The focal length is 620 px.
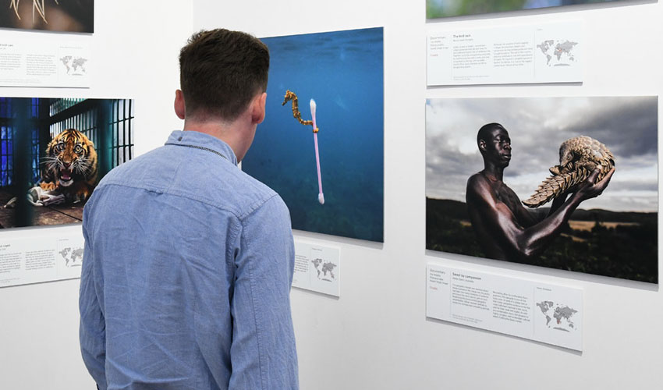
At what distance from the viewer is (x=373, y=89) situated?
229 centimetres

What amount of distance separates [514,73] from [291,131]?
1.00 metres

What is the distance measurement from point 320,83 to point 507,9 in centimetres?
81

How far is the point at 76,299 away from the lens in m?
2.76

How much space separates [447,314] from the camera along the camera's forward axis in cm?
215

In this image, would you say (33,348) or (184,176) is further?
(33,348)

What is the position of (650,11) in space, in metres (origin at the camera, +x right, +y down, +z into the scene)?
(0.86, -0.50, 1.68)

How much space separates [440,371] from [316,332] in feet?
1.95

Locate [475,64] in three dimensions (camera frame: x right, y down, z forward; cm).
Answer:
(46, -42, 201)

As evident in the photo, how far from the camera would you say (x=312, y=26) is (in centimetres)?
250

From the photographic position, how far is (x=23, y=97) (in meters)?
2.57

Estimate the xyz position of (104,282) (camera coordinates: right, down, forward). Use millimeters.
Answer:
(-438, 169, 1198)

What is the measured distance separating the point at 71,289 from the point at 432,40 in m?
1.88

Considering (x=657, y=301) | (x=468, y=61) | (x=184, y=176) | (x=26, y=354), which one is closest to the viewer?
(x=184, y=176)

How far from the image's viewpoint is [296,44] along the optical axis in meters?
2.55

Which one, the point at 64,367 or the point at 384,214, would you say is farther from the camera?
the point at 64,367

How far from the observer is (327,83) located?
96.3 inches

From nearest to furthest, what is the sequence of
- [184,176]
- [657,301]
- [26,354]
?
[184,176] < [657,301] < [26,354]

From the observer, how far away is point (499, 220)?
1974mm

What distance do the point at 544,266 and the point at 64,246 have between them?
1998 mm

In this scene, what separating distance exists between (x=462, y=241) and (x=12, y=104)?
74.2 inches
